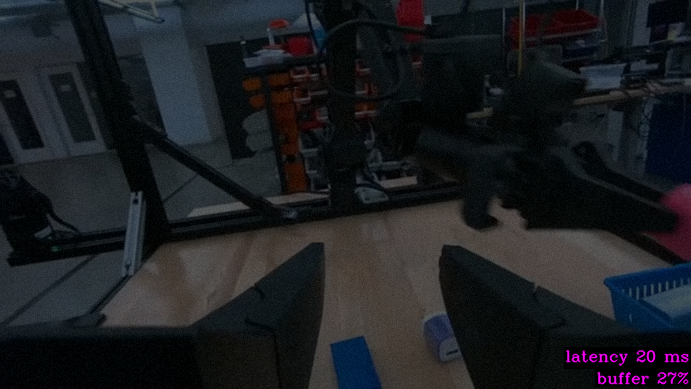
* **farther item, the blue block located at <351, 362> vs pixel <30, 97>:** pixel <30, 97>
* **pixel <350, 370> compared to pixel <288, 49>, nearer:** pixel <350, 370>
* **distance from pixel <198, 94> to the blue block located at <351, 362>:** 522 centimetres
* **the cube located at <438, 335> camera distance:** 32 centimetres
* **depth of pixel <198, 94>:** 484 centimetres
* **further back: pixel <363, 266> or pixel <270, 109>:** pixel <270, 109>
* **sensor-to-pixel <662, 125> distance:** 261 centimetres
